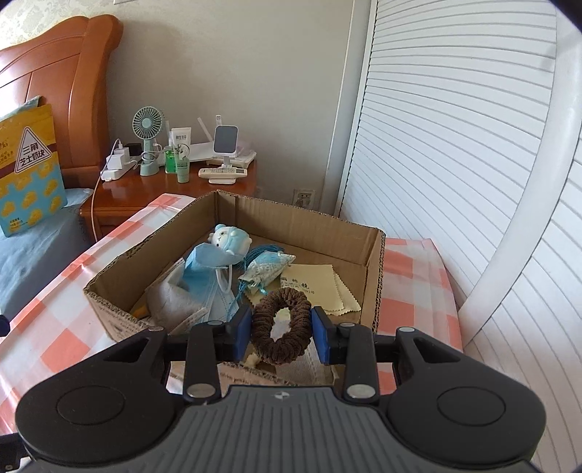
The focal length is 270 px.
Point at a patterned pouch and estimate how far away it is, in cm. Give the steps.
Position in the image: (269, 267)
Edge pixels: (256, 257), (276, 277)
Span in the image = √((276 - 256)² + (277 - 257)²) = 28 px
Actual span ≈ 3.4 cm
Distance = focal length · actual span / span in the image = 270 · 3.4 / 28 = 32.8 cm
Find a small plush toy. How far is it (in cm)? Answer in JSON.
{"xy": [229, 237], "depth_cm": 32.4}
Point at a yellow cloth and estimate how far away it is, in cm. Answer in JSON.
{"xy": [320, 287], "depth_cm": 32.2}
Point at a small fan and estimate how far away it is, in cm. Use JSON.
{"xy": [147, 140], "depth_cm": 70.0}
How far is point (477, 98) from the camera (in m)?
0.30
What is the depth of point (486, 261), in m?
0.32
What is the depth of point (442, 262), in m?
0.43
